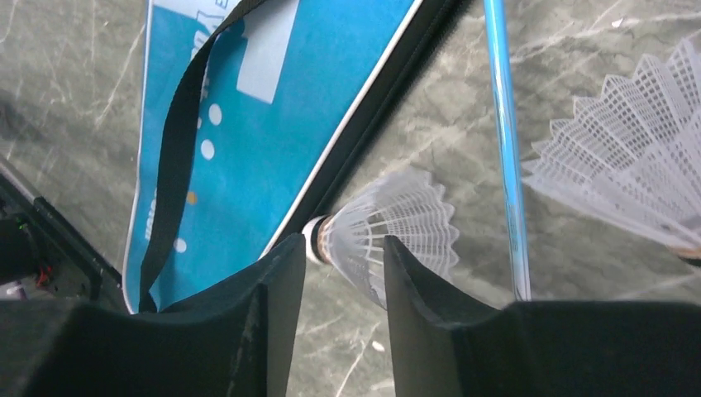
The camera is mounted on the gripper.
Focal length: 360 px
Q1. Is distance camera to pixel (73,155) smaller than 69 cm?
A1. Yes

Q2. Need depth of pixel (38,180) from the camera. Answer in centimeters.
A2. The camera sees pixel (38,180) at a depth of 35.8 cm.

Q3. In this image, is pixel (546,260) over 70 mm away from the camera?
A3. Yes

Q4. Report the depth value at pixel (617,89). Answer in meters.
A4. The range from the camera to pixel (617,89) is 0.136 m.

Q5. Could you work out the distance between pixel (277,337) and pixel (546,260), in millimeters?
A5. The 3D distance between pixel (277,337) and pixel (546,260) comes to 128 mm.

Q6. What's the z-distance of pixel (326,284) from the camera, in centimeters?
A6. Seen from the camera, pixel (326,284) lies at a depth of 22.2 cm.

